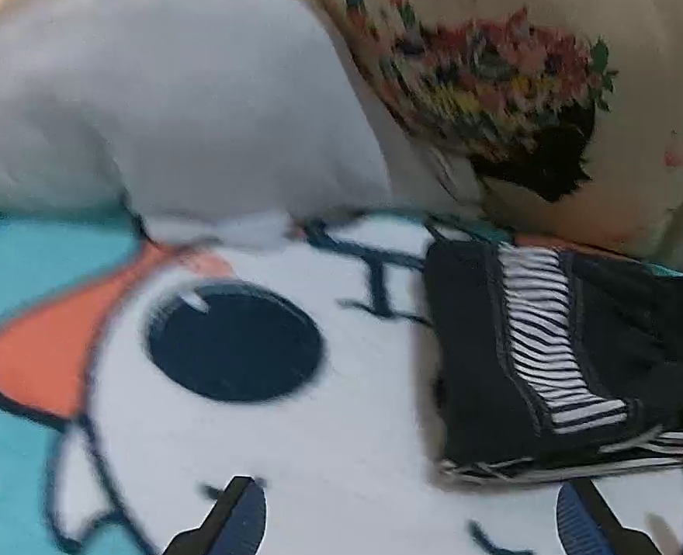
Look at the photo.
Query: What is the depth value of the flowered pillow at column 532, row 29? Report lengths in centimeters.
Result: 24.6 centimeters
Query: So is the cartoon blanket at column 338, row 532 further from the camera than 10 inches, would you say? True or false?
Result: False
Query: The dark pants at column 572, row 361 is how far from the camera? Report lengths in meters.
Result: 0.201 meters
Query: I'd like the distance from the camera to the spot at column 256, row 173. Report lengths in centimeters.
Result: 30.7 centimeters
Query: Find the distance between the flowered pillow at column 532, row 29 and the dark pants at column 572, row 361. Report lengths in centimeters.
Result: 19.9 centimeters
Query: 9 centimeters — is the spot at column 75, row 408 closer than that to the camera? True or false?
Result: False
